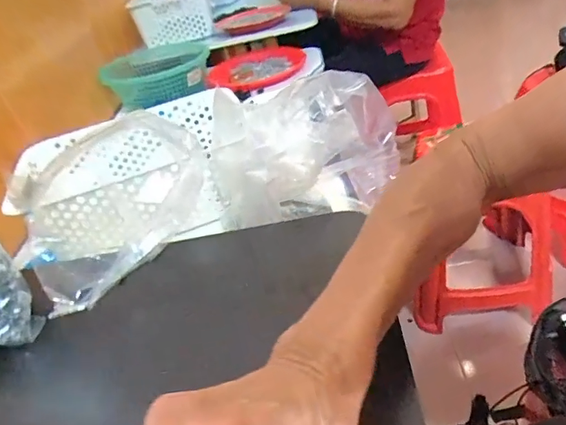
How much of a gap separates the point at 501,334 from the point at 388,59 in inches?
31.66

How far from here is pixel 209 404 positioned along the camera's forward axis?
17.2cm

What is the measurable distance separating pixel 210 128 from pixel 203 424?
2.150 ft

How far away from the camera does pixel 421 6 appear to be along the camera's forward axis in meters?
1.173

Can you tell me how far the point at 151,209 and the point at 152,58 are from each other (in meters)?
0.730

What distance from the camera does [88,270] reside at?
426 millimetres

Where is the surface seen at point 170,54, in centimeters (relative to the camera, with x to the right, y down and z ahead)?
(-28.3, -40.0, 119.4)

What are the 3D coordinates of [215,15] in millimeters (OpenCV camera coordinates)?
(-203, -601, 1425)

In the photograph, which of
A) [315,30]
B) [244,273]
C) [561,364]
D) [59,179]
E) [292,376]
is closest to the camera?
[292,376]

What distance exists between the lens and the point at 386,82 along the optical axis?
1339 millimetres

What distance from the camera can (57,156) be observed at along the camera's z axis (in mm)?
724

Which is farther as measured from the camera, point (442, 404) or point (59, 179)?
point (442, 404)

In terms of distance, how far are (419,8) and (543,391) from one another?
0.951 metres

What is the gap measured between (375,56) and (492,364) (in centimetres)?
88.3

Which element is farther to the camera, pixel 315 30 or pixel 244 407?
pixel 315 30

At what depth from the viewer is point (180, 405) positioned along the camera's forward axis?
172mm

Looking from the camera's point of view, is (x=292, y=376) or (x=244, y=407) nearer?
(x=244, y=407)

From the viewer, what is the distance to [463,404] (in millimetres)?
1165

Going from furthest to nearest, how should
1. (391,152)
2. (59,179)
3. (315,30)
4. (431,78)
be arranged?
(431,78) > (315,30) > (59,179) > (391,152)

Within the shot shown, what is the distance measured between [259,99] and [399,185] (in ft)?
2.361

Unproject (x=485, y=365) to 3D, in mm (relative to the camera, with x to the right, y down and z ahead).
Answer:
(524, 396, 1161)

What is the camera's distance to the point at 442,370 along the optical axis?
117.5 cm

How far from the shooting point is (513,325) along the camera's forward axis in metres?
1.152
